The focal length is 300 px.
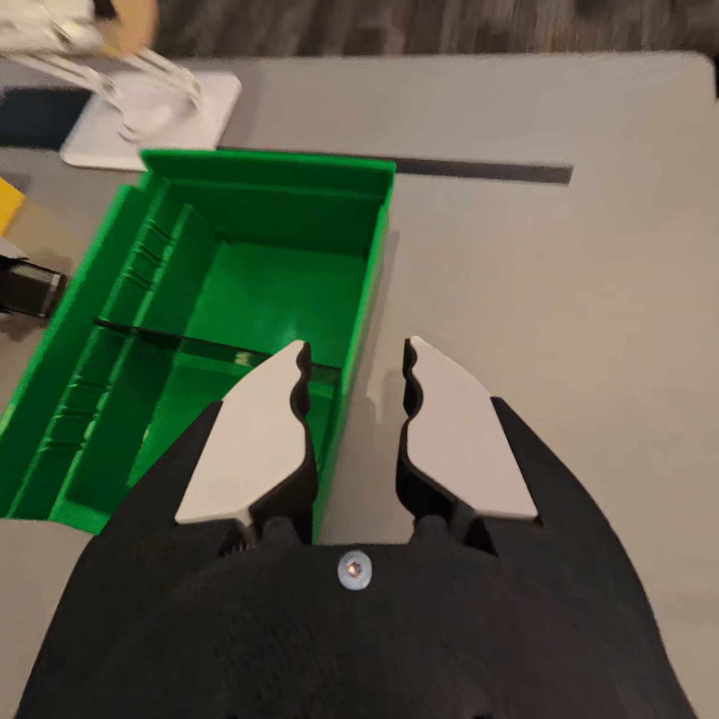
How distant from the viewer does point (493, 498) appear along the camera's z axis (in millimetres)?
65

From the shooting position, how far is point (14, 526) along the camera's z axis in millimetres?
282

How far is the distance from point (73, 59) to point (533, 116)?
68.2 centimetres

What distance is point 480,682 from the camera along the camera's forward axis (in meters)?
0.039

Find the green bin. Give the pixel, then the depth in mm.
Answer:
(268, 167), 230 mm

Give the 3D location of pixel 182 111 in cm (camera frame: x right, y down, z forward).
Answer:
(-23.2, -32.5, 39.5)

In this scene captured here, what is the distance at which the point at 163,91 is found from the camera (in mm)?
409

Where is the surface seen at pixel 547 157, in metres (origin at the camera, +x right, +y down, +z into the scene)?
(0.191, -0.205, 0.307)

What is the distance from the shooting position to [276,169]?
230mm

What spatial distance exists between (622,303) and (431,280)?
16.1 cm

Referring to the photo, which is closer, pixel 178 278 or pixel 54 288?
pixel 178 278

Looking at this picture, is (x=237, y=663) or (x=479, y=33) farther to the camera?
(x=479, y=33)

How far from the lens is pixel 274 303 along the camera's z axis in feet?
0.996

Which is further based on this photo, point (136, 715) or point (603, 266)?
point (603, 266)

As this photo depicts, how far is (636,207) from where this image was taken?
0.279 meters

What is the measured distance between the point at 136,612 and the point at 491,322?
27.9 cm

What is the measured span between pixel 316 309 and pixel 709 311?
0.331 metres

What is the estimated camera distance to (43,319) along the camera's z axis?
34.3 cm
